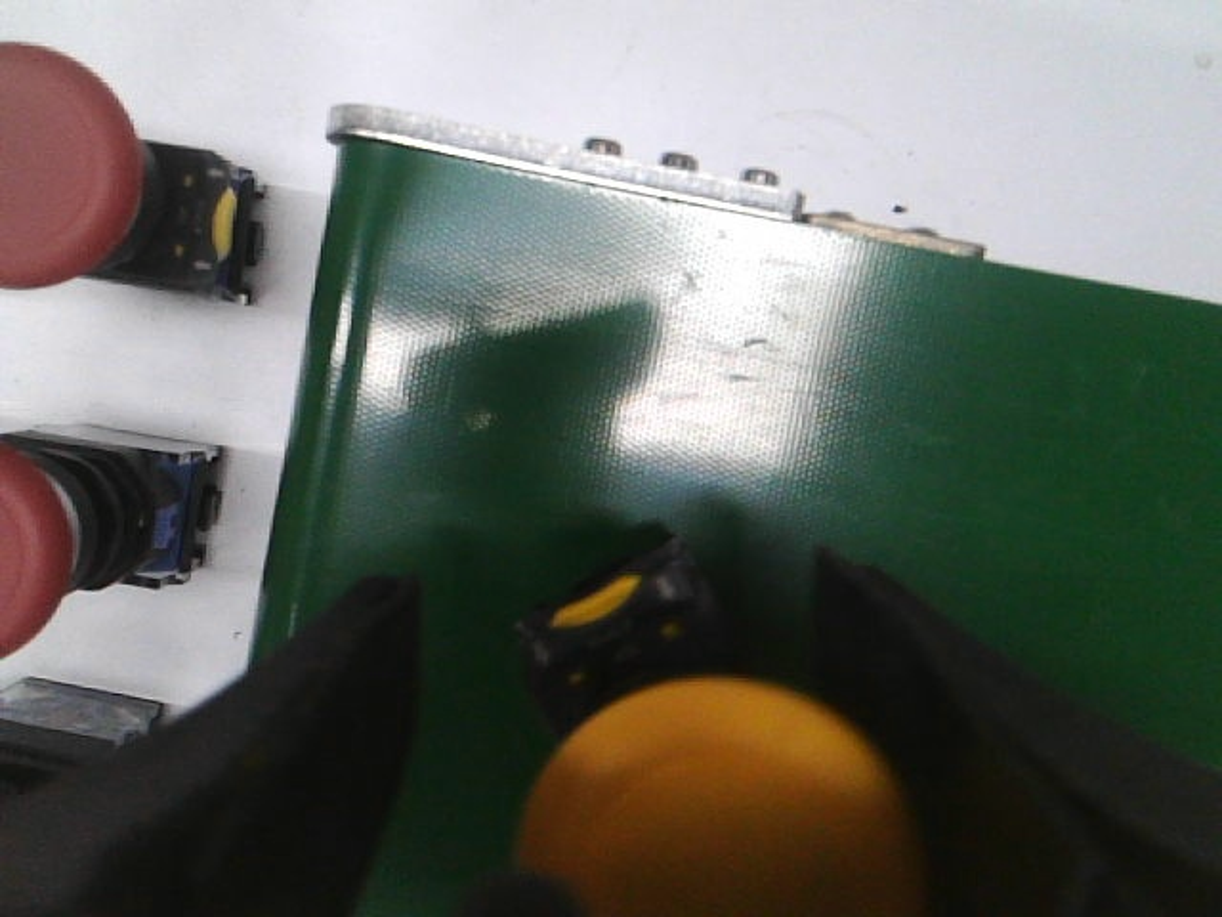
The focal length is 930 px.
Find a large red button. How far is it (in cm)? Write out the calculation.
Pixel: (69, 144)
Opposite edges: (71, 60), (71, 277)
Size in pixels = 277 - 60 = 217 px
Actual size: about 3.3 cm
Distance from the camera = focal length * actual size / size in pixels = 930 * 3.3 / 217 = 14.1 cm
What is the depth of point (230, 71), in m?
0.220
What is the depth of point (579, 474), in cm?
15.8
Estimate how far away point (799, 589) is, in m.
0.161
